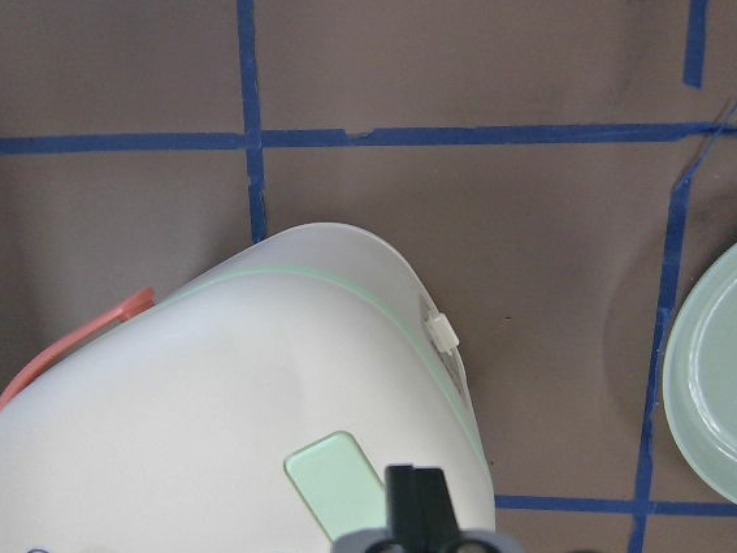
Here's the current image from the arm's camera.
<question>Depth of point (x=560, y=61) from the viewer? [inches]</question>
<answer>The camera is 12.9 inches from point (x=560, y=61).</answer>
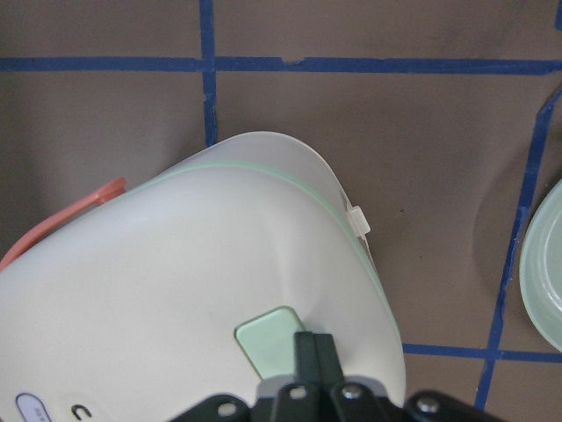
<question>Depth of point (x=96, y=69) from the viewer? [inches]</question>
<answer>The camera is 12.2 inches from point (x=96, y=69).</answer>
